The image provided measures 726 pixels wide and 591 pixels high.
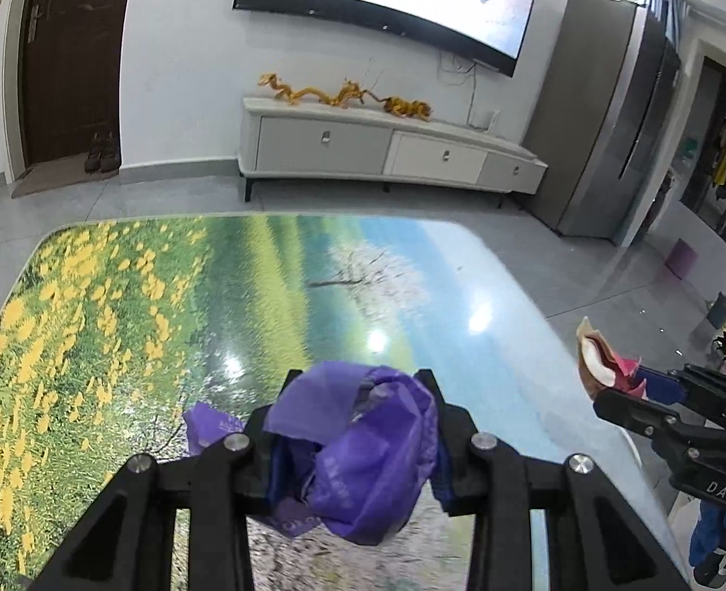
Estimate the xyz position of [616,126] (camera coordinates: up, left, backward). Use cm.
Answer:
(99.3, -150.5, -136.7)

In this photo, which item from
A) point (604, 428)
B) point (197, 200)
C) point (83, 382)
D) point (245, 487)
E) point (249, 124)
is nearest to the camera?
point (245, 487)

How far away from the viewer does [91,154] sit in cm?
128.1

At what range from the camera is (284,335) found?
25.5 cm

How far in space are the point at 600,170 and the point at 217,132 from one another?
217.8cm

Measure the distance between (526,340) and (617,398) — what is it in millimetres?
183

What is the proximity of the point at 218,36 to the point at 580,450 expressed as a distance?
1.654 metres

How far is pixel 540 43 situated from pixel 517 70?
299 mm

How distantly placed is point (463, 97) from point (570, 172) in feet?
2.677

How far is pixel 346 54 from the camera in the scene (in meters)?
1.260

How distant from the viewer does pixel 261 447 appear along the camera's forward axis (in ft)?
0.254

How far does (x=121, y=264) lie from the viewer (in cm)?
26.6

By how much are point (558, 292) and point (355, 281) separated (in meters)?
1.368

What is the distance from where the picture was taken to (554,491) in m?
0.064

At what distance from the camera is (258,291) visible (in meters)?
0.284

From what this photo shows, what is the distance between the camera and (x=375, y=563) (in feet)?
0.469

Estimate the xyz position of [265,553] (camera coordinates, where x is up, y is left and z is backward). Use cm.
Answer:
(-13.9, 5.2, -13.5)

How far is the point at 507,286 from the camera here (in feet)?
1.246

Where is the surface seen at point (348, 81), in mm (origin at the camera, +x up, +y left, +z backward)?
(964, 64, -1288)

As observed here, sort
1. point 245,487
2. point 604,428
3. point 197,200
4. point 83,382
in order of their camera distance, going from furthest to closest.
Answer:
1. point 197,200
2. point 604,428
3. point 83,382
4. point 245,487

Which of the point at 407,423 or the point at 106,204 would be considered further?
the point at 106,204

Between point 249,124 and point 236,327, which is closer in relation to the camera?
point 236,327

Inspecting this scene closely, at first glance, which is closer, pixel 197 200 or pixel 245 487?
pixel 245 487
